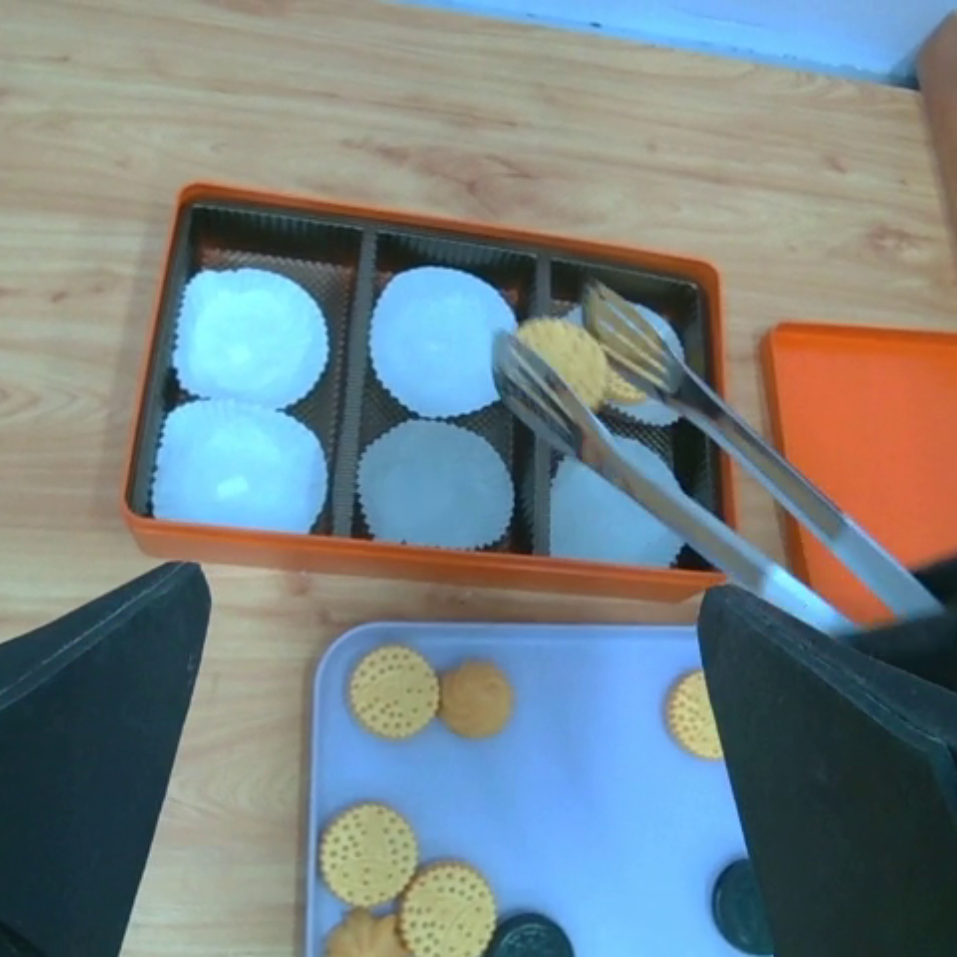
If the golden cookie located at column 371, row 852 and the round black cookie located at column 734, row 902 swapped places, which one would move rightward in the picture, the golden cookie located at column 371, row 852 or the round black cookie located at column 734, row 902?

the golden cookie

If a wiper moved rightward across the whole photo, which would it pass later, the round black cookie located at column 734, row 902 or the golden cookie located at column 371, row 852?

the round black cookie

